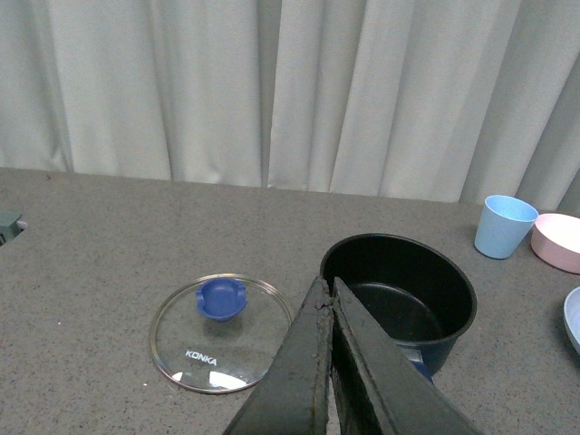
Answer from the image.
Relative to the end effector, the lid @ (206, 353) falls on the left.
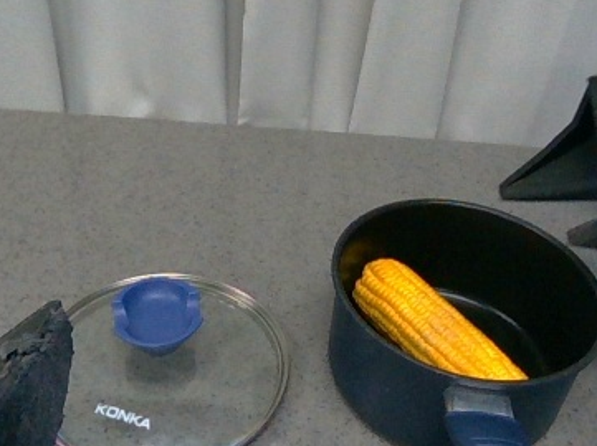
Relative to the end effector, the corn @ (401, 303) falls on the right.
